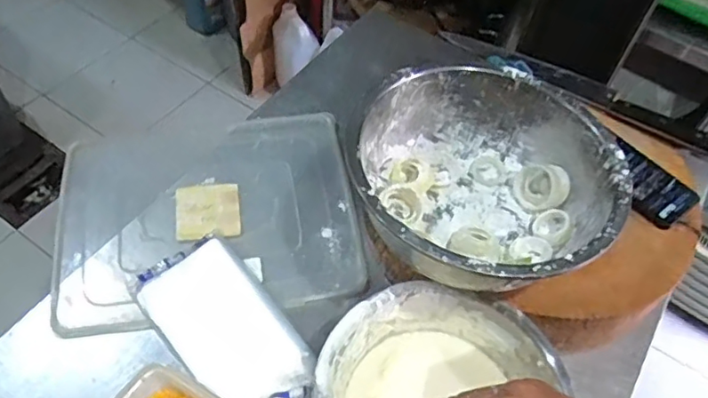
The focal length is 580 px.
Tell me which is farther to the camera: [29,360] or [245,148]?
[245,148]

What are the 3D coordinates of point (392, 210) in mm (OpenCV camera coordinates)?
(43, 12, 641)

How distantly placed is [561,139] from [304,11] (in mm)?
1199

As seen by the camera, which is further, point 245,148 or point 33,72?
point 33,72

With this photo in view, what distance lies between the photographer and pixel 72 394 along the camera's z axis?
1.942 ft

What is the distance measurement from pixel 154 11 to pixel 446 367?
1860 millimetres

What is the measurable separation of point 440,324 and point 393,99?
0.251 metres

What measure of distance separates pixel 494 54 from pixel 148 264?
0.535m

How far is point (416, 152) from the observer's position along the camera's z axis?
2.286 feet

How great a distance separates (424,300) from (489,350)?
92 mm

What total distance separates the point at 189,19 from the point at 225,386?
1.654 metres

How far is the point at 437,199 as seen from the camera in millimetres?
666

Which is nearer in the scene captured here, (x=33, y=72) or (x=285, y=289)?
(x=285, y=289)

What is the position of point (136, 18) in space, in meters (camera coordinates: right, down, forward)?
(-0.783, -0.652, 2.084)

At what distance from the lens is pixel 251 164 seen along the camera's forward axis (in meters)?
0.762

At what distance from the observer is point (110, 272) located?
0.666 metres

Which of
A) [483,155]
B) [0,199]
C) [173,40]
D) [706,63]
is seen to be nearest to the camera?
[483,155]

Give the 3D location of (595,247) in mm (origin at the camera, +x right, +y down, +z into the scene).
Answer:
(217, 44, 521)

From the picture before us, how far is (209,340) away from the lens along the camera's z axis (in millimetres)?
625

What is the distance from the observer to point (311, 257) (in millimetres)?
703

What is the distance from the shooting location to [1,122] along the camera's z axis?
1605mm

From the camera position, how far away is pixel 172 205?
723mm

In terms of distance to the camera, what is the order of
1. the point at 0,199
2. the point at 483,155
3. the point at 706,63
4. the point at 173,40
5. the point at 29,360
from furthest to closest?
the point at 173,40, the point at 0,199, the point at 706,63, the point at 483,155, the point at 29,360
